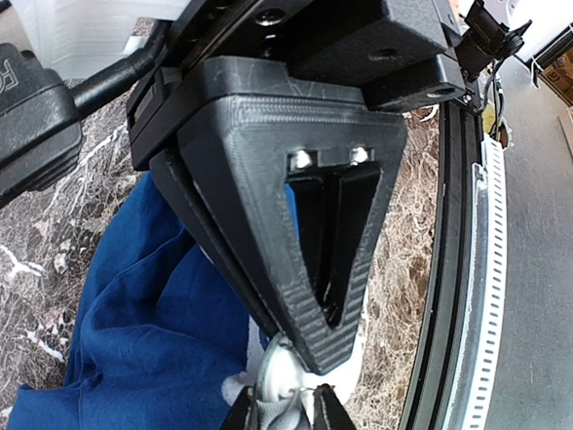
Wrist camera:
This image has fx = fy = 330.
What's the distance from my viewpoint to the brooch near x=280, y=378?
That's 8.7 cm.
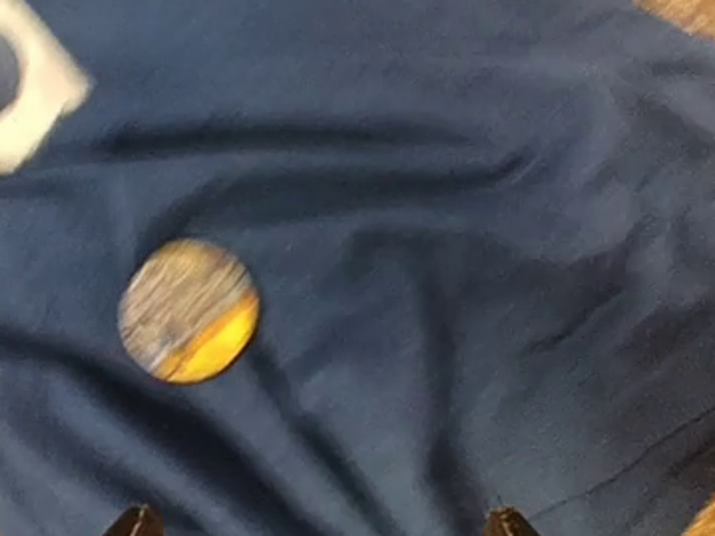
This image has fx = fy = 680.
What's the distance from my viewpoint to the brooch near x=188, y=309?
That's 22.3 cm.
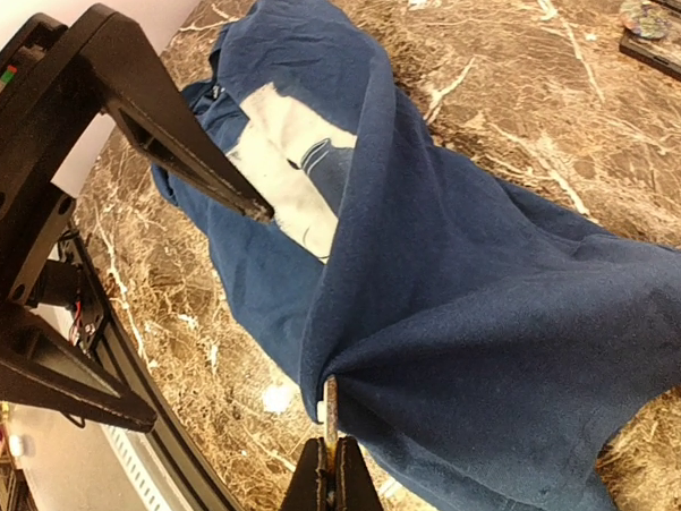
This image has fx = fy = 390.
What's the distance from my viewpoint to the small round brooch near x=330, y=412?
That's 9.6 cm.
